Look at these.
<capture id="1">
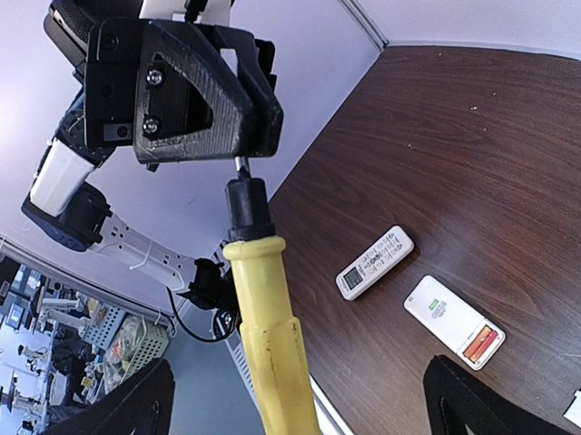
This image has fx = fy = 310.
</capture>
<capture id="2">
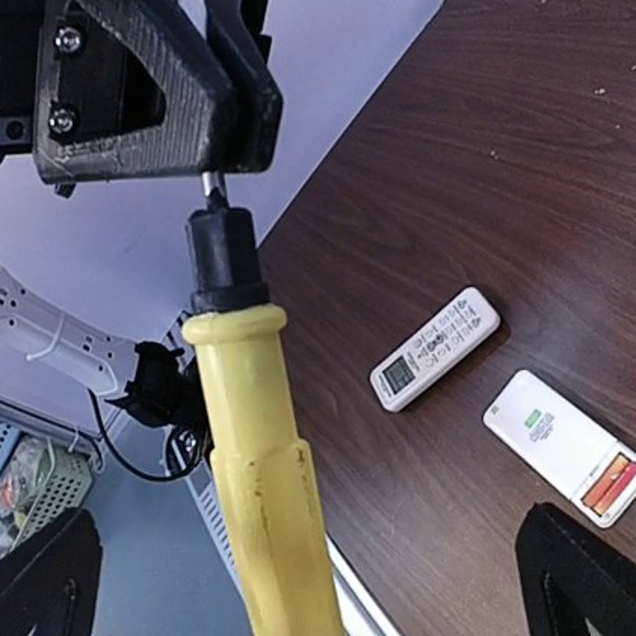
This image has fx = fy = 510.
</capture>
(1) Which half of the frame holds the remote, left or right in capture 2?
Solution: right
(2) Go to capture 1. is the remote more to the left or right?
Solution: right
